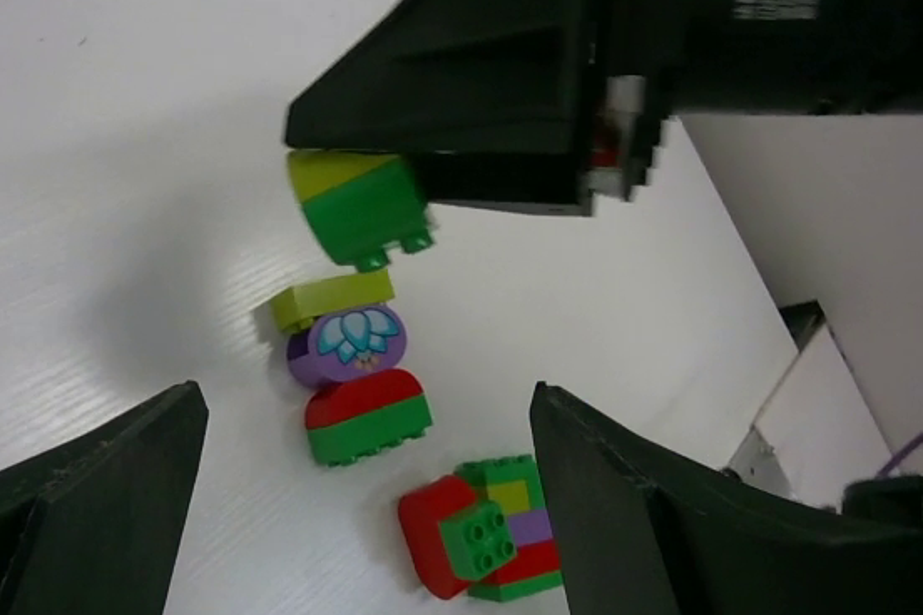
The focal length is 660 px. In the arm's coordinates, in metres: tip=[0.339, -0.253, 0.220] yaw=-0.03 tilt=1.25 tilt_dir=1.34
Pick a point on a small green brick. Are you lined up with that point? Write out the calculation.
Small green brick: at (479, 545)
Going straight down, the gripper lands at: (157, 473)
Error right in the picture ≈ 0.156 m
Error up in the picture ≈ -0.035 m
Picture right, in the arm's axes = (cos(yaw), sin(yaw)) = (cos(-0.03), sin(-0.03)) = (1.000, -0.030)
Picture up, in the arm's axes = (-sin(yaw), cos(yaw)) = (0.030, 1.000)
Move = error right * picture right + error up * picture up = 0.156 * (1.000, -0.030) + (-0.035) * (0.030, 1.000) = (0.155, -0.040) m
Goal = tip + move = (0.339, -0.253) + (0.155, -0.040) = (0.494, -0.293) m
Length of the move = sqrt(0.155^2 + (-0.040)^2) = 0.160 m
Lined up (within 0.02 m)? 0.160 >= 0.02, so no
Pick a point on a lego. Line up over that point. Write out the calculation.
Lego: at (348, 345)
Going straight down, the gripper lands at: (157, 473)
Error right in the picture ≈ 0.087 m
Error up in the picture ≈ 0.070 m
Picture right, in the arm's axes = (cos(yaw), sin(yaw)) = (cos(-0.03), sin(-0.03)) = (1.000, -0.030)
Picture up, in the arm's axes = (-sin(yaw), cos(yaw)) = (0.030, 1.000)
Move = error right * picture right + error up * picture up = 0.087 * (1.000, -0.030) + 0.070 * (0.030, 1.000) = (0.089, 0.067) m
Goal = tip + move = (0.339, -0.253) + (0.089, 0.067) = (0.428, -0.186) m
Length of the move = sqrt(0.089^2 + 0.067^2) = 0.111 m
Lined up to begin with (within 0.02 m)? 0.111 >= 0.02, so no
